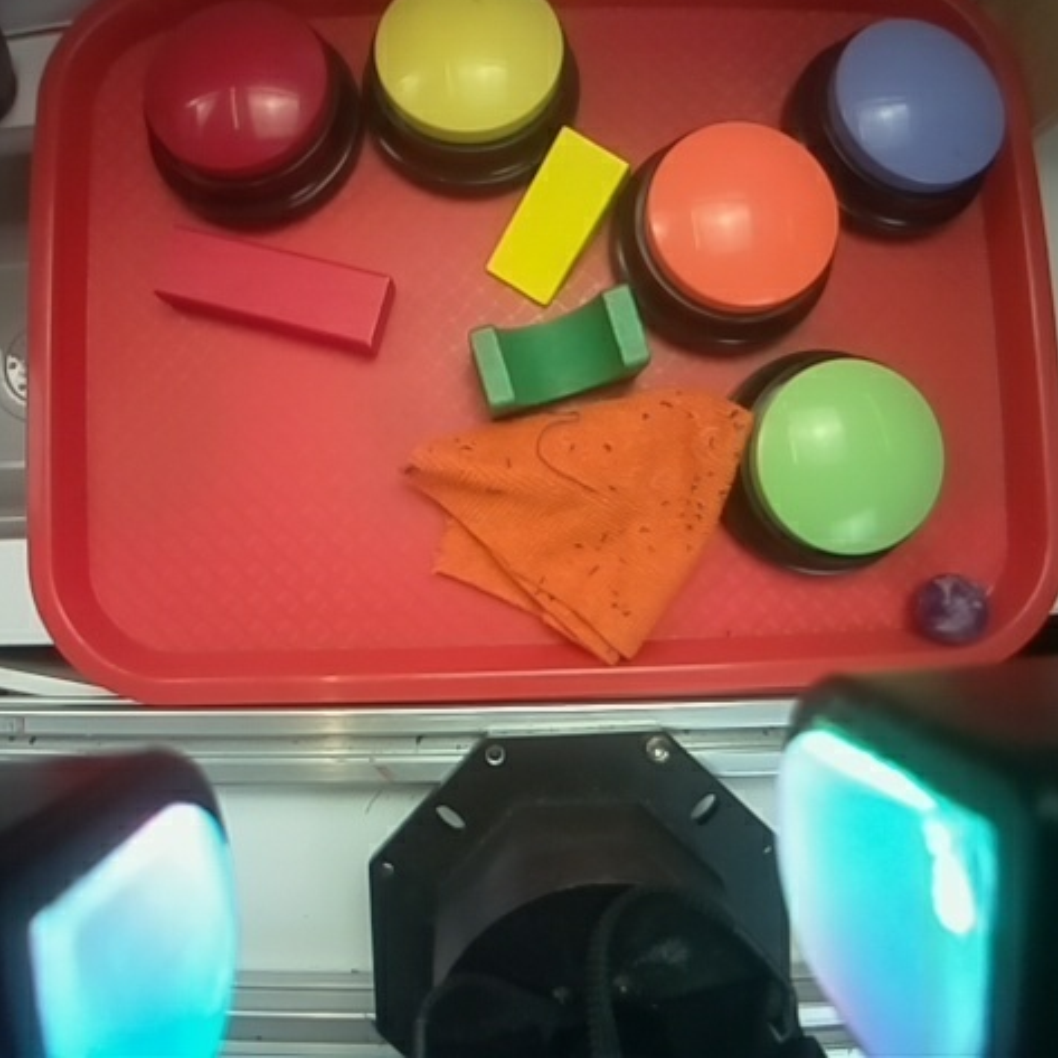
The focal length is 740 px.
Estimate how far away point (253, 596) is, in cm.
28.7
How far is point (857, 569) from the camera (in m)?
0.288
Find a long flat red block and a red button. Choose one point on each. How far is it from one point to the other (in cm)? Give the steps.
Long flat red block: pixel (276, 289), depth: about 27.8 cm
Red button: pixel (240, 92), depth: about 25.8 cm
Difference across the image: about 6.8 cm
Depth difference = 27.8 - 25.8 = 2.0 cm
Distance = sqrt(difference across the image^2 + depth difference^2) = sqrt(6.8^2 + 2.0^2) = 7.1 cm
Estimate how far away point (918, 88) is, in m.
0.261
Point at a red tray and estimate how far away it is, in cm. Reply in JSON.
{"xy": [238, 567], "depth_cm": 28.7}
